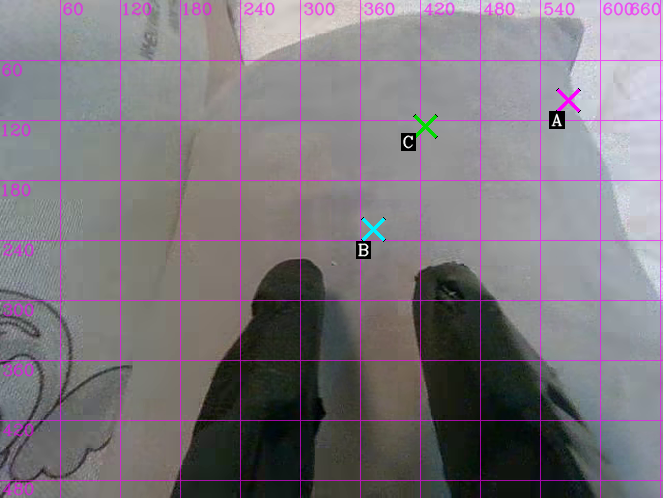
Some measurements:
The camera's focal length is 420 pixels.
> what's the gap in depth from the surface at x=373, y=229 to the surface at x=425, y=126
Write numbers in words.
Twenty-eight millimetres
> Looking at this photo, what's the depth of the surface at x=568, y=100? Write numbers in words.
One hundred ninety-three millimetres
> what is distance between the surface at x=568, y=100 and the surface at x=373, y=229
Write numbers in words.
One hundred twenty-seven millimetres
